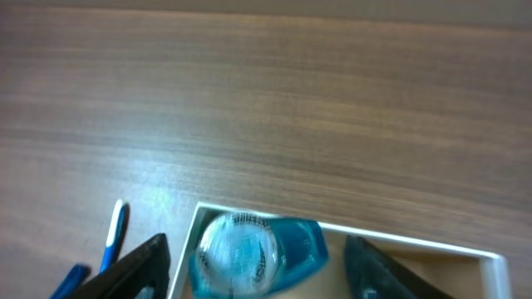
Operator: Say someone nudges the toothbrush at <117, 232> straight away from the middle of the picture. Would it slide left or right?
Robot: left
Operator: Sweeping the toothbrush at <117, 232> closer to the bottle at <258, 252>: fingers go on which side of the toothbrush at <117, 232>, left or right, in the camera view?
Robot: left
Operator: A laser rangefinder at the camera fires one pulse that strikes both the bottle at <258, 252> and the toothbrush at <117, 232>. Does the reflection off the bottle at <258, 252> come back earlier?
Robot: yes
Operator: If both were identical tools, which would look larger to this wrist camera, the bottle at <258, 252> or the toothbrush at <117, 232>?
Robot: the bottle
